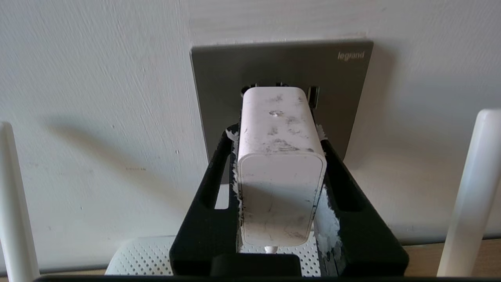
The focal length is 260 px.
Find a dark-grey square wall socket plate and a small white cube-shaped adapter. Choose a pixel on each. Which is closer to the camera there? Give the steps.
Dark-grey square wall socket plate: pixel (326, 65), depth ~ 12.3 cm
Small white cube-shaped adapter: pixel (282, 163), depth ~ 8.6 cm
Comparison: 8.6 < 12.3
Closer to the camera: small white cube-shaped adapter
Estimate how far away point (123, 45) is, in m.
0.122
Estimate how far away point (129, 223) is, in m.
0.203
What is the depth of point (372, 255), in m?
0.068
